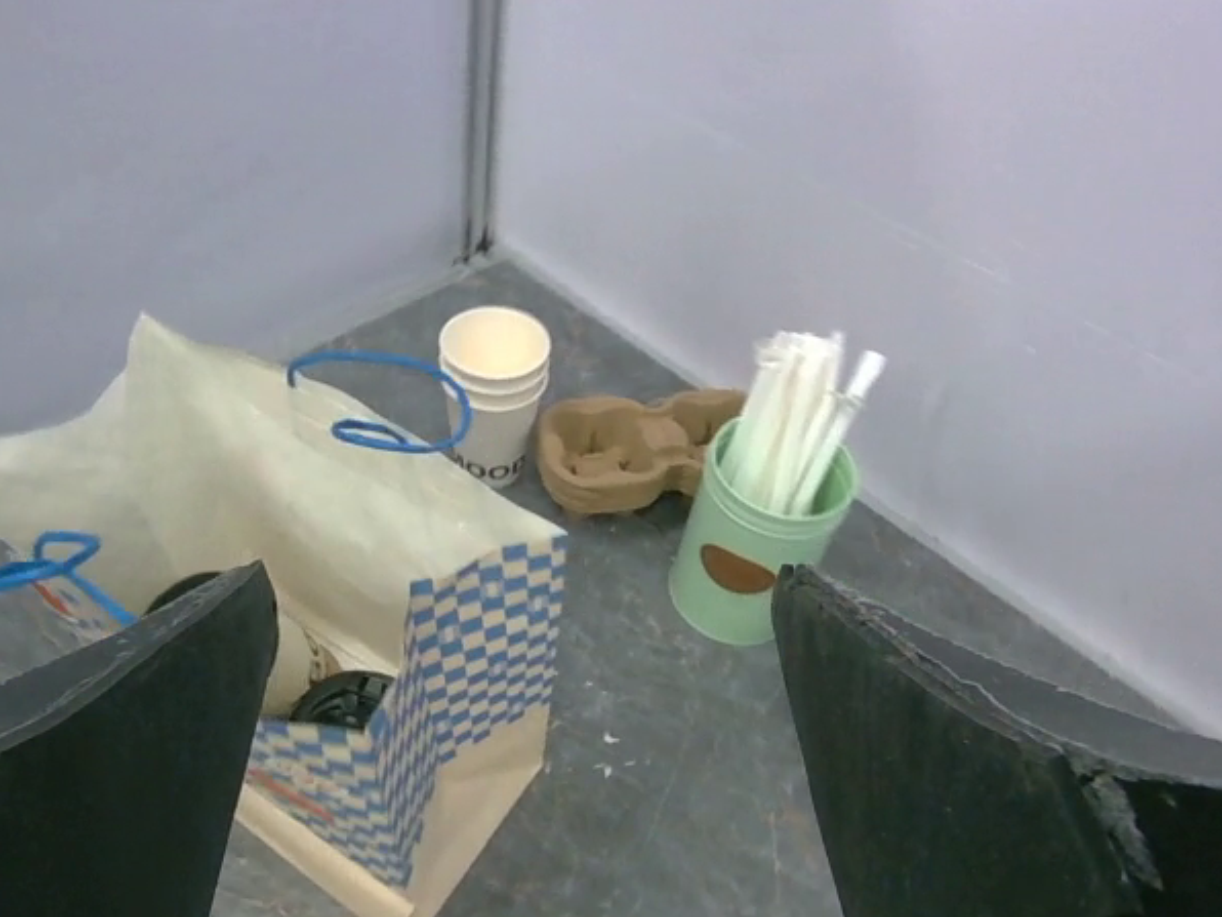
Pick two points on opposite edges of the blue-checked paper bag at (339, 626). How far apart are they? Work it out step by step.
Physical size ~ 36.3 cm
Endpoints: (80, 417), (530, 780)
Size in pixels = sqrt((530 - 80)**2 + (780 - 417)**2) = 578 px
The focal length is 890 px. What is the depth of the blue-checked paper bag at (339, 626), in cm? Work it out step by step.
Depth = focal length * physical size / size in pixels = 890 * 36.3 / 578 = 55.9 cm
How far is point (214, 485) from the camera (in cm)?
53.1
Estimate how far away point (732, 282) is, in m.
0.852
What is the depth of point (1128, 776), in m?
0.063
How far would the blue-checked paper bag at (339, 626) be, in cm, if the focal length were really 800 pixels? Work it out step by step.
Depth = focal length * physical size / size in pixels = 800 * 36.3 / 578 = 50.2 cm
